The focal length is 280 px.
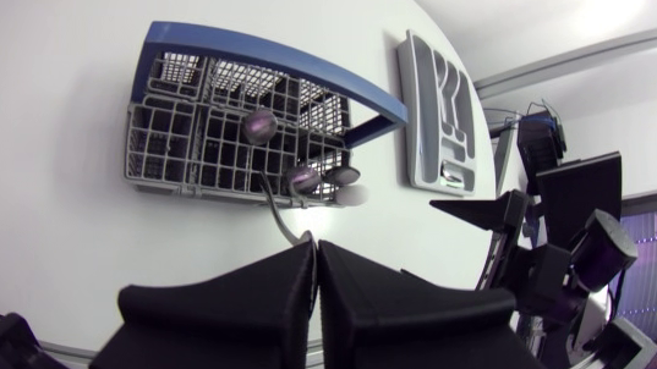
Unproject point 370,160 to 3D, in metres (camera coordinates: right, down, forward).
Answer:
(0.074, -0.042, 0.489)

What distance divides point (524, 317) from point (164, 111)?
5.353 feet

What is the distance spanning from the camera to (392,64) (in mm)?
572

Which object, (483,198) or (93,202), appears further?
(483,198)

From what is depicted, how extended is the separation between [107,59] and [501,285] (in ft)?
1.669

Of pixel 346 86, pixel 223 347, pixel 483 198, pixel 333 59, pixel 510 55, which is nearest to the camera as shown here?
pixel 223 347

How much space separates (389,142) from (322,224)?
221mm

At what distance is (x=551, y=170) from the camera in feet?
3.021

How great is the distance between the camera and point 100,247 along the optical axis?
0.757 ft

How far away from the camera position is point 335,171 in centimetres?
26.6

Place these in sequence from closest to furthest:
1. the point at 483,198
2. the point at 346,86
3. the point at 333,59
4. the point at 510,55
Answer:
the point at 346,86
the point at 333,59
the point at 483,198
the point at 510,55

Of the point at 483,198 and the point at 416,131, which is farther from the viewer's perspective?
the point at 483,198

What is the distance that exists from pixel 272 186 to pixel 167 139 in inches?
4.07

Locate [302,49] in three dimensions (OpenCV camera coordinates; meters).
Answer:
(-0.042, -0.229, 0.430)

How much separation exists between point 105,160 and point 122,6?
0.757ft

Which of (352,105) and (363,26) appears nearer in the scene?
(352,105)

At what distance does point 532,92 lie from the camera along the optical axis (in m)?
1.115

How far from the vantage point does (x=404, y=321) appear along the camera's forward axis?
39 mm

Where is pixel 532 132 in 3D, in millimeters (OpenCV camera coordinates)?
(1009, -245, 1078)

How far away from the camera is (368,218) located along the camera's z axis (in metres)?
0.470

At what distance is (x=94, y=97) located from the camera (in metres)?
0.236

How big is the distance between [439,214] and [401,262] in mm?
169

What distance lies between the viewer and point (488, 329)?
0.041m
